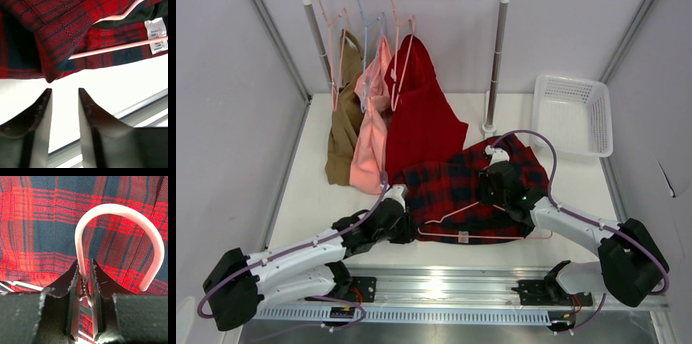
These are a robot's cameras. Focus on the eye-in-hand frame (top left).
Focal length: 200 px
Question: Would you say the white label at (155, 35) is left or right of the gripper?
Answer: Right

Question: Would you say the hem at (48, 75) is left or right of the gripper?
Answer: Left

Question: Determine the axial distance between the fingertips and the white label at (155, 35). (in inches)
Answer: Approximately 3.9 inches

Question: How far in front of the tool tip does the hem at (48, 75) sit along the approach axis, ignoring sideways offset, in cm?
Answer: Approximately 2.3 centimeters

